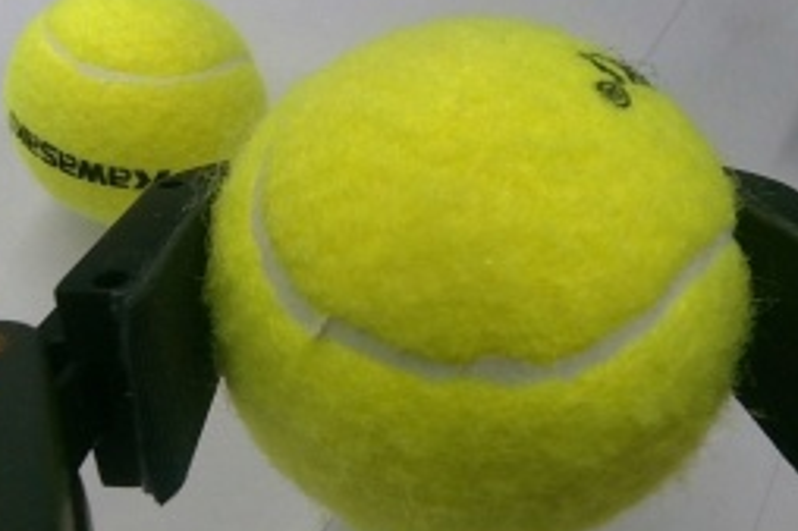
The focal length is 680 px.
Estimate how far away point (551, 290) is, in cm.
7.4
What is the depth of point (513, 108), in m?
0.079
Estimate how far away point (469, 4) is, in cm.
27.5
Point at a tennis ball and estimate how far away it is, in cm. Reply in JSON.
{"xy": [479, 287], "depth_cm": 7.4}
